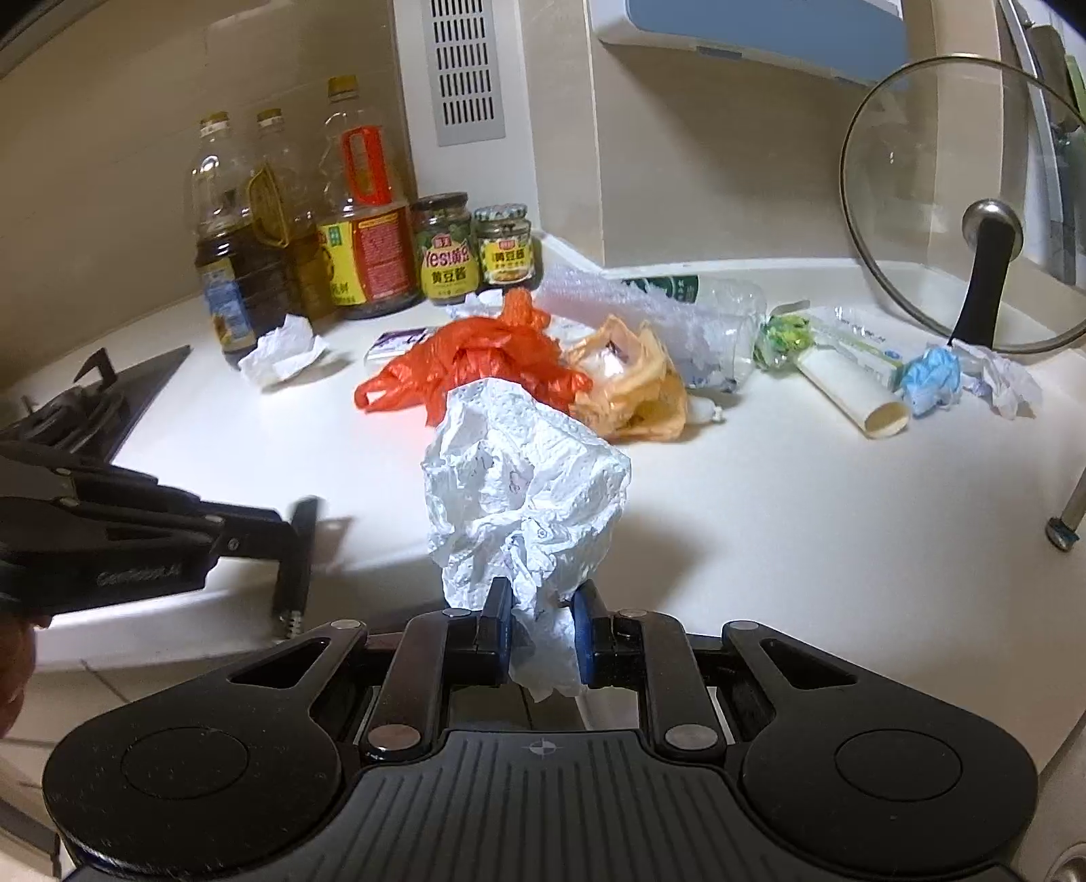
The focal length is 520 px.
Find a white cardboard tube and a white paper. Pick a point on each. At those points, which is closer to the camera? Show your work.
White cardboard tube: pixel (846, 384), depth ≈ 30.5 cm
White paper: pixel (526, 491), depth ≈ 14.0 cm
Compare the depths: 14.0 < 30.5
Answer: white paper
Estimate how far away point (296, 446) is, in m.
0.353
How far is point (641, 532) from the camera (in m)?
0.250
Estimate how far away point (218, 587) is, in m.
0.243
